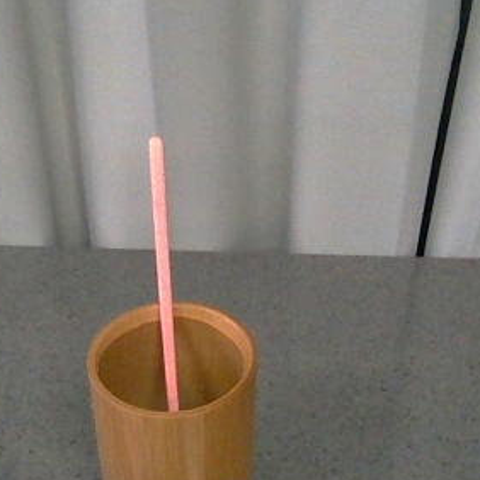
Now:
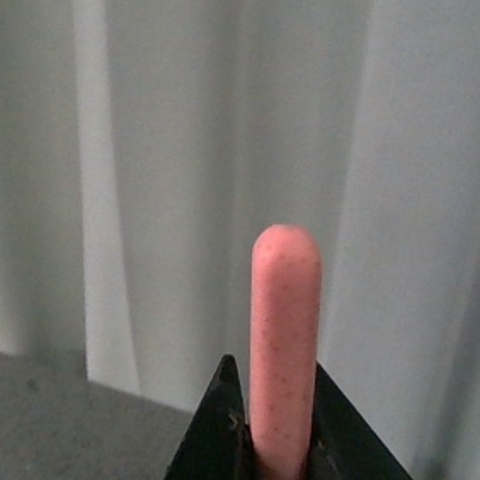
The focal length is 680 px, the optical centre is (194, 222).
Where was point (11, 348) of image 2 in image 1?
out of view
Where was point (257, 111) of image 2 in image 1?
out of view
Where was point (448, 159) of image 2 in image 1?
out of view
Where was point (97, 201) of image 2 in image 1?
out of view
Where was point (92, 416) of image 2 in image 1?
out of view
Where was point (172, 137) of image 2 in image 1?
out of view
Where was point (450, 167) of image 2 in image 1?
out of view
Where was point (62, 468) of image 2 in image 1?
out of view
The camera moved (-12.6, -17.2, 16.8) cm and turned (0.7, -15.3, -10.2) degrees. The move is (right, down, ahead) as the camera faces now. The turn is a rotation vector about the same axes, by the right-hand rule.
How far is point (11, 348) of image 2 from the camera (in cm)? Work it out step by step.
Same point in image 1: out of view, so can't triangulate
Depth ≈ 63.4 cm
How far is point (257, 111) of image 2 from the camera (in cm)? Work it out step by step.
Same point in image 1: out of view, so can't triangulate
Depth ≈ 46.7 cm
